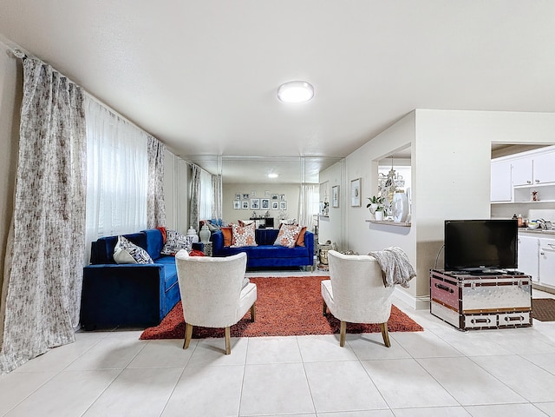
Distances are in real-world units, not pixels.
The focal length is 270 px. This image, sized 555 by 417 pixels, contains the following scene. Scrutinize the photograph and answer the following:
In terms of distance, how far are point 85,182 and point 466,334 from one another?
4.14 metres

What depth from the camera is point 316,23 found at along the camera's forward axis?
176 cm

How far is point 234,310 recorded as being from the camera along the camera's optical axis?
7.66 feet

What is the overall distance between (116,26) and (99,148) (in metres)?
1.76

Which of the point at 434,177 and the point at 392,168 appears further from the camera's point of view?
the point at 392,168

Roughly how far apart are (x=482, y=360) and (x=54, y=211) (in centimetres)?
385

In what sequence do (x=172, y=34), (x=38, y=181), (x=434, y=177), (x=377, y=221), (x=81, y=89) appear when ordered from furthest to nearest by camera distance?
(x=377, y=221) → (x=434, y=177) → (x=81, y=89) → (x=38, y=181) → (x=172, y=34)

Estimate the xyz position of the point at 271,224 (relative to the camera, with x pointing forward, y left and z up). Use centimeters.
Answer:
(927, 20, -56)

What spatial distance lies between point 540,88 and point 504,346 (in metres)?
2.57

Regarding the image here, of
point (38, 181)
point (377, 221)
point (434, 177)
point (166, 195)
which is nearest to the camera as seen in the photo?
point (38, 181)

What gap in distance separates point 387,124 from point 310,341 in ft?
10.3

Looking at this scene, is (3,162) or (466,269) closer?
(3,162)

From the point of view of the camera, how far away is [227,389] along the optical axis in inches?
71.6

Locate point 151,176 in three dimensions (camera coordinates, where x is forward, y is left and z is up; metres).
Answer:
(4.50, 2.13, 0.53)

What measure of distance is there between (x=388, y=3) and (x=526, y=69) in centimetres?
172

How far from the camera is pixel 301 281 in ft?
14.9

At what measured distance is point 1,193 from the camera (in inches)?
82.4

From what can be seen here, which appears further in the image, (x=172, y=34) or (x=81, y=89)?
(x=81, y=89)

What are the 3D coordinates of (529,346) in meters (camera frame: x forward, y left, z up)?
(2.42, -2.29, -1.25)

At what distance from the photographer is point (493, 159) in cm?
483

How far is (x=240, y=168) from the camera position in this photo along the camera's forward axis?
7348mm

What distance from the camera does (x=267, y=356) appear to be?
7.34 ft

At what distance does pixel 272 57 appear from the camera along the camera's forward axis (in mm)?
2166
